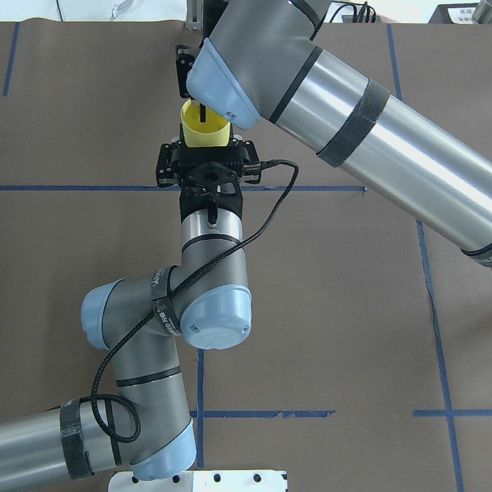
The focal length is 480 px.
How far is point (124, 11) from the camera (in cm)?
119.2
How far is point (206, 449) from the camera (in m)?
0.74
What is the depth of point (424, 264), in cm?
85.1
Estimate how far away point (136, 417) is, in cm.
51.2
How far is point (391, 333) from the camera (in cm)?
80.2
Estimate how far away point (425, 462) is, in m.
0.73
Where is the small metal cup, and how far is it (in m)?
(487, 11), 1.077 m
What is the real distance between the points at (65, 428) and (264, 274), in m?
0.44
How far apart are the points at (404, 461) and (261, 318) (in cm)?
30.8
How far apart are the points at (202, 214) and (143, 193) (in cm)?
35.9
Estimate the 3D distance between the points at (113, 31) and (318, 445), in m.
0.91
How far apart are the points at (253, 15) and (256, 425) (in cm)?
59.5
